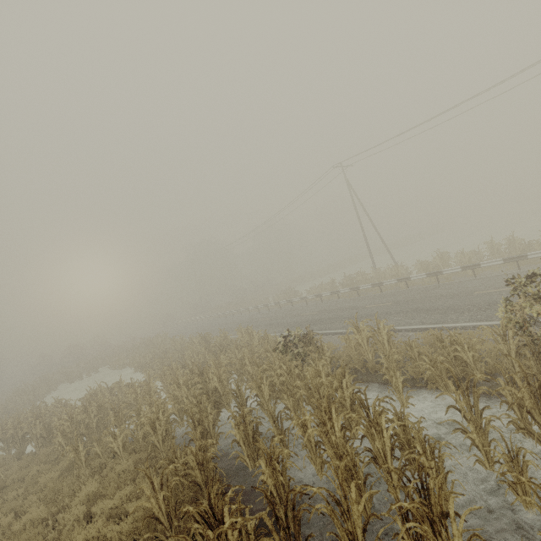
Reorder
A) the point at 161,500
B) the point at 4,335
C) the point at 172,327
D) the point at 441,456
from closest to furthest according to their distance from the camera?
1. the point at 441,456
2. the point at 161,500
3. the point at 172,327
4. the point at 4,335

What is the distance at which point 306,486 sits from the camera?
3.84 meters

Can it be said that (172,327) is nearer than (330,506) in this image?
No

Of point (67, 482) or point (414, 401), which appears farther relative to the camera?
point (67, 482)

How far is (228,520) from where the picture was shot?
12.7ft

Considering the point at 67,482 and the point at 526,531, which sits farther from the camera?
the point at 67,482

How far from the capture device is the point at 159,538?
18.0 feet

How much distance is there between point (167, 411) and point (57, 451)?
18.6 feet

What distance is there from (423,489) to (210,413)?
5845 millimetres

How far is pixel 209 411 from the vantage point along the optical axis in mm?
8414

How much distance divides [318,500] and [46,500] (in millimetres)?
8382

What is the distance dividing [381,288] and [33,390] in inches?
1336

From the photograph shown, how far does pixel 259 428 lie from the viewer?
8836mm

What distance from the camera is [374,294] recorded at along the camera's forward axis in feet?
66.8

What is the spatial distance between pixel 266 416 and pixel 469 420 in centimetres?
554

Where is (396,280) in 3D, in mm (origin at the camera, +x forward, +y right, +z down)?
(19312, 8962, 694)

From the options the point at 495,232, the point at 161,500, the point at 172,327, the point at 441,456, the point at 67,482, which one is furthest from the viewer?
the point at 172,327

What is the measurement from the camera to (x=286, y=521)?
3.75 metres
